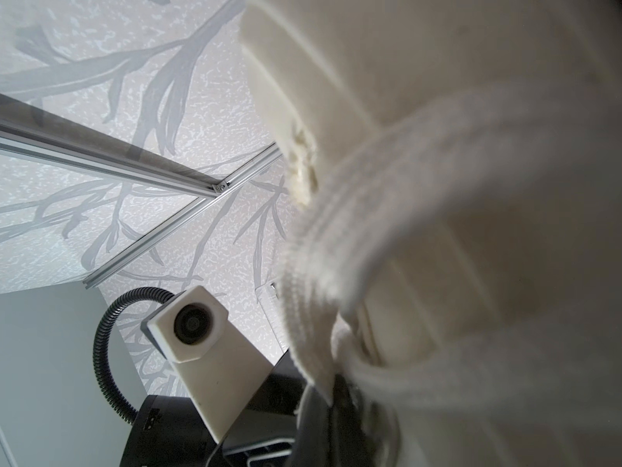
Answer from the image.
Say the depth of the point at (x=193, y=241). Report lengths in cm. ~86.8 cm
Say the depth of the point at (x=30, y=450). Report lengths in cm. ~63.5 cm
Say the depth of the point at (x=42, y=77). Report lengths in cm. ~34.6 cm
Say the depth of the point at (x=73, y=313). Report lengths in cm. ~84.6 cm
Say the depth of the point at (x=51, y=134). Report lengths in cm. ~41.6 cm
